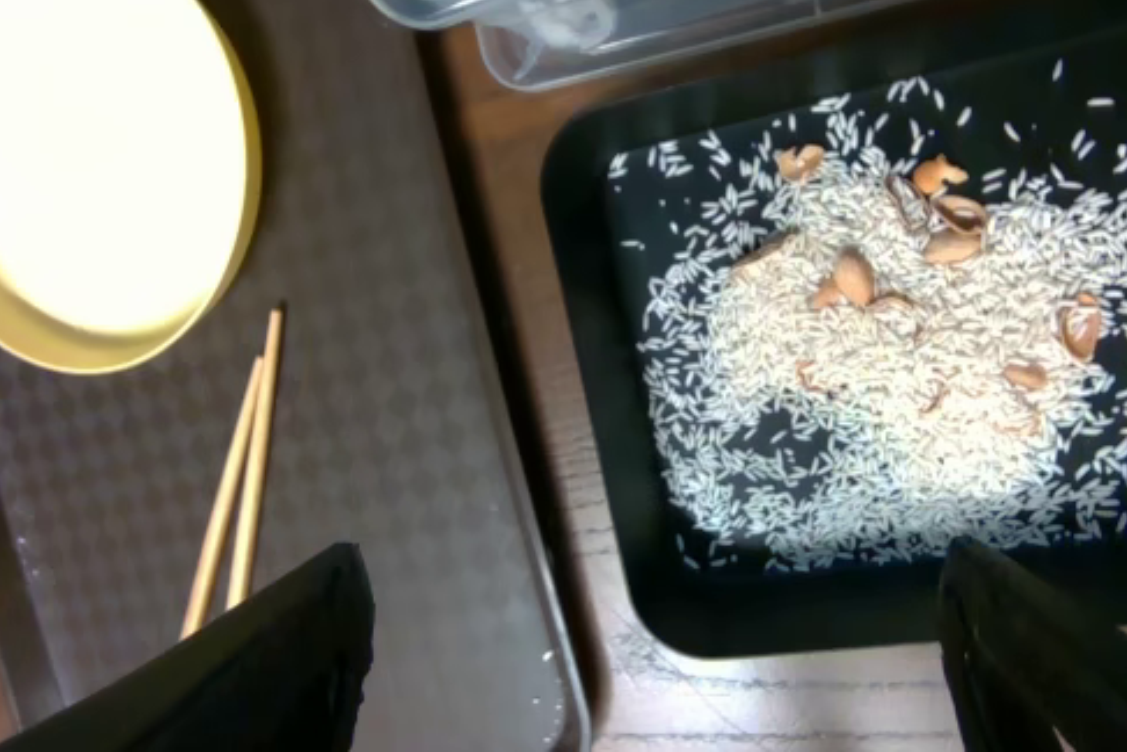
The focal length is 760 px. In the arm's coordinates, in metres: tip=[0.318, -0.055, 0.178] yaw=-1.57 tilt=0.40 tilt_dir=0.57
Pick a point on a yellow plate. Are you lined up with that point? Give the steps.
Yellow plate: pixel (82, 140)
Going straight down, the gripper lands at: (756, 382)
Error right in the picture ≈ -0.298 m
Error up in the picture ≈ 0.095 m
Picture right, in the arm's axes = (cos(yaw), sin(yaw)) = (cos(-1.57), sin(-1.57)) = (0.001, -1.000)
Picture up, in the arm's axes = (-sin(yaw), cos(yaw)) = (1.000, 0.001)
Move = error right × picture right + error up × picture up = -0.298 × (0.001, -1.000) + 0.095 × (1.000, 0.001) = (0.095, 0.298) m
Goal = tip + move = (0.318, -0.055) + (0.095, 0.298) = (0.413, 0.243) m
Length of the move = √(0.095² + 0.298²) = 0.313 m
Lined up (within 0.02 m)? 0.313 ≥ 0.02, so no
